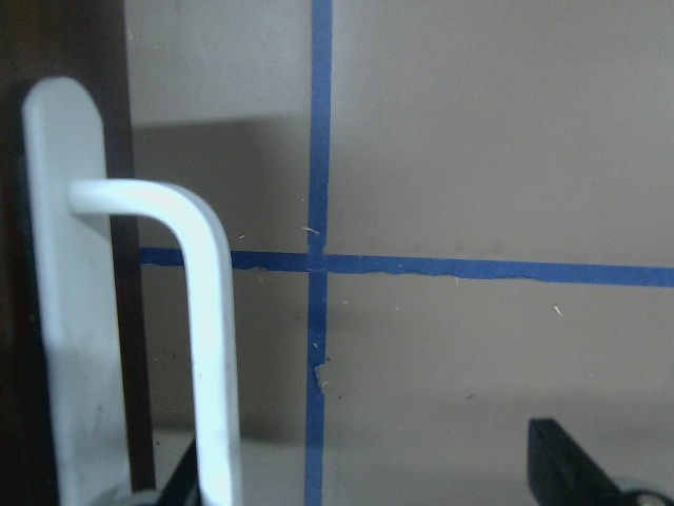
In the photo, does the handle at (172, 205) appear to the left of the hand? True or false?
True

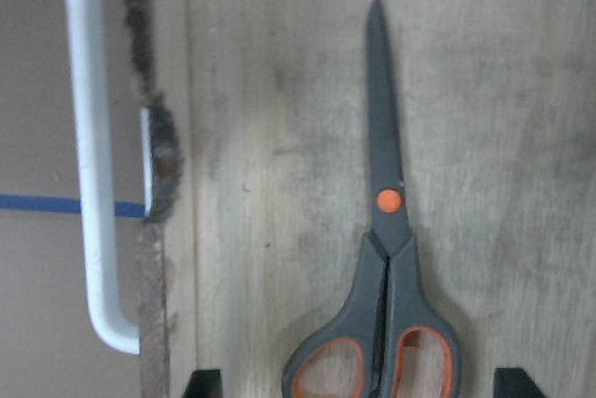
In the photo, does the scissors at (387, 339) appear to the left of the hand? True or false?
False

